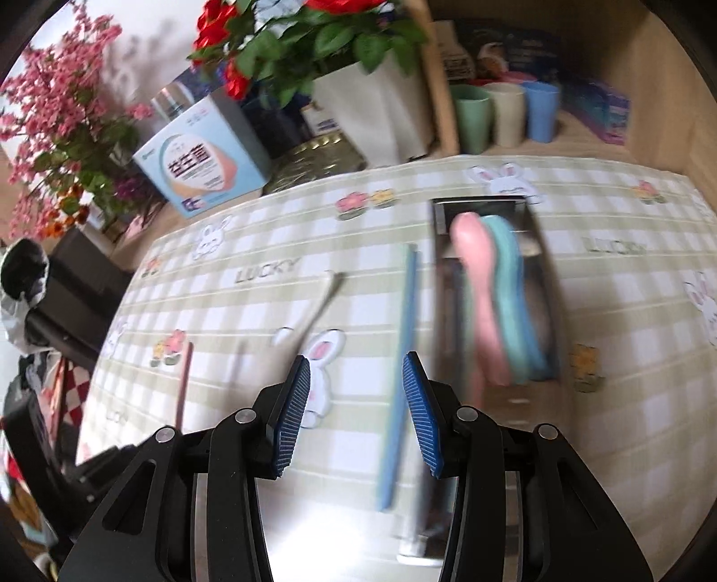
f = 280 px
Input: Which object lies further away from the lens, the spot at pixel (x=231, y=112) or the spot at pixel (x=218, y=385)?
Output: spot at pixel (x=231, y=112)
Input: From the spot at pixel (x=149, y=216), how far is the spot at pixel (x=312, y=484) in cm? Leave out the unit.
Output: 101.0
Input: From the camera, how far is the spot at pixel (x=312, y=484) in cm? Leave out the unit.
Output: 17.7
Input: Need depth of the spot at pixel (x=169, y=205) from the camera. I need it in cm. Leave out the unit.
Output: 76.7
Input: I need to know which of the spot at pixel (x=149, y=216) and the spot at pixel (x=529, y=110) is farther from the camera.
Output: spot at pixel (x=149, y=216)
